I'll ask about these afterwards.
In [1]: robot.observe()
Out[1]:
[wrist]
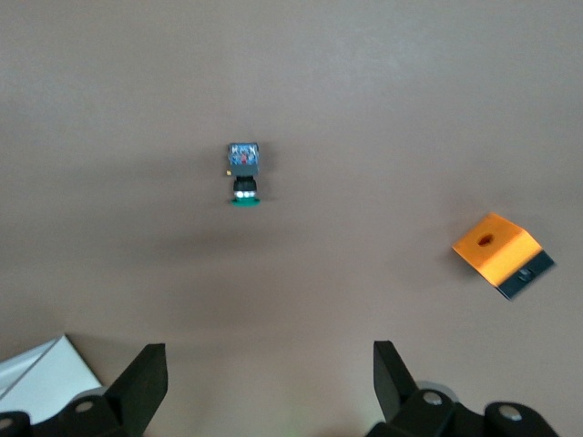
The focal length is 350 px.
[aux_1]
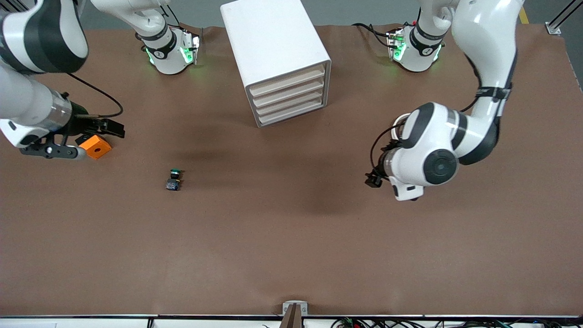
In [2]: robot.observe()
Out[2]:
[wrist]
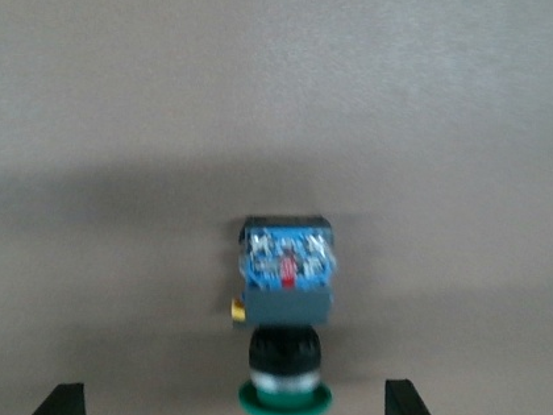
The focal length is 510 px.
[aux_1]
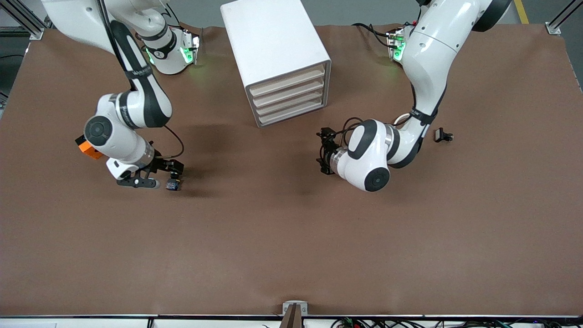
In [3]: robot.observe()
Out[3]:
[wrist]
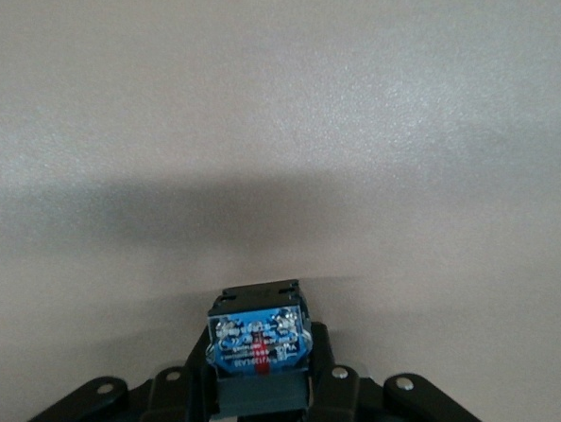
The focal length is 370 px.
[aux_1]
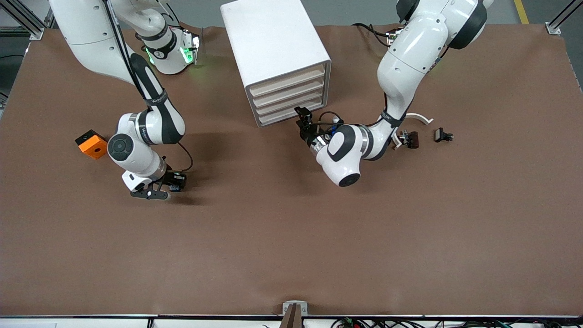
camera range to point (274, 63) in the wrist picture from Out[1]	16.4 in
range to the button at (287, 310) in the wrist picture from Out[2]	7.4 in
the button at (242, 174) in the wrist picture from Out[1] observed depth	16.8 in
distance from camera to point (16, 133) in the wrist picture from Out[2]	8.5 in
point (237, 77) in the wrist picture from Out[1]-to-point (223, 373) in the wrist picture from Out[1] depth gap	5.3 in
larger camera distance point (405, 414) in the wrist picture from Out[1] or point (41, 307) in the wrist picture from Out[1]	point (41, 307) in the wrist picture from Out[1]
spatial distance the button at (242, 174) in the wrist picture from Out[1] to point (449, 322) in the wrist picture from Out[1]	15.0 in
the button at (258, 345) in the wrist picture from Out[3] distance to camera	5.0 in
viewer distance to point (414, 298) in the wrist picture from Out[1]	20.4 in
